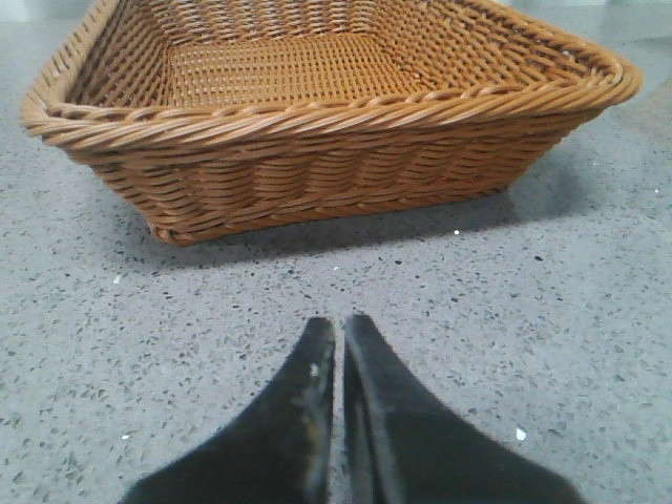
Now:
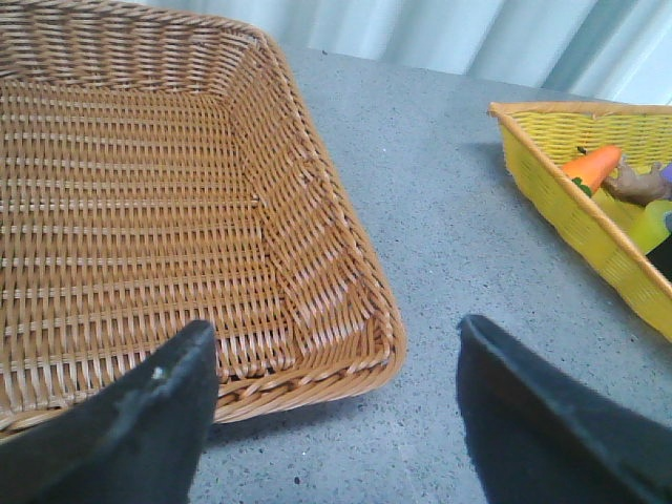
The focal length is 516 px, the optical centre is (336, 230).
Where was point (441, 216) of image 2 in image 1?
hidden
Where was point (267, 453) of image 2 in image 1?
[493, 240]
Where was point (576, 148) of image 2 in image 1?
out of view
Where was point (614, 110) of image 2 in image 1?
out of view
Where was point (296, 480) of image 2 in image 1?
[537, 258]
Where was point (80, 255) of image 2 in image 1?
hidden
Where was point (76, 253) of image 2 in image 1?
hidden
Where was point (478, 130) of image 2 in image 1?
[641, 29]
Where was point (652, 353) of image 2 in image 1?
out of view
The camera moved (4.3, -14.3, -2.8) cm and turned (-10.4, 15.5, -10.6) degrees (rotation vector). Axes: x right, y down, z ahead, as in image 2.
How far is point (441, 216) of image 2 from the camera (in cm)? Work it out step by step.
Same point in image 1: hidden, so can't triangulate
Depth ≈ 45.2 cm
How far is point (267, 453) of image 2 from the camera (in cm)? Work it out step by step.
Same point in image 1: (493, 240)
Lens distortion: small
Without the rotation = (493, 240) rotated by (10.4, -15.5, 10.6) degrees = (354, 162)
Disparity in y = 162 - 453 = -291 px
Pixels from centre = 162 - 230 = -68 px
Depth = (focal length * move down - pixels from centre * move ahead) / disparity = (516 * (-14.3) - (-68) * (-2.8)) / (-291) = (-7378.8 - 190.4) / (-291) = -7569.2 / (-291) = 26.0 cm
